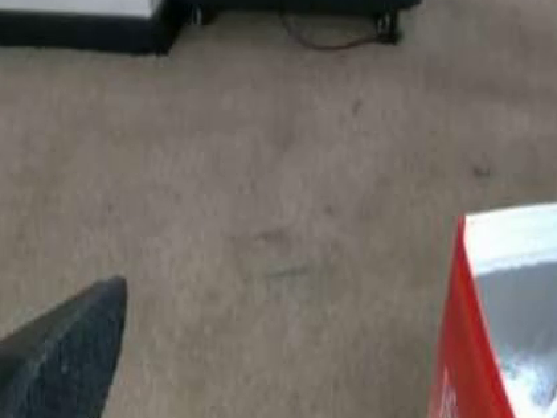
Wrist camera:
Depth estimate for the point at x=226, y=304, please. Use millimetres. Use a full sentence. The point at x=226, y=304 has a depth from the camera of 716 millimetres.
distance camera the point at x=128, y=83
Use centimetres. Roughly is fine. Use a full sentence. The point at x=128, y=83 lies at roughly 102 centimetres from the camera.
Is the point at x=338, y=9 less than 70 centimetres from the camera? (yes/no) no
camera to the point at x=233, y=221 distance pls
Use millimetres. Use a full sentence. The camera is separated from the point at x=233, y=221 by 804 millimetres.
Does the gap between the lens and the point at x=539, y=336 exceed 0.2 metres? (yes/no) yes
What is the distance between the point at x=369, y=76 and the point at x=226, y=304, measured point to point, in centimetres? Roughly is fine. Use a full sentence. From the point at x=369, y=76 to the point at x=226, y=304 it is 41 centimetres.
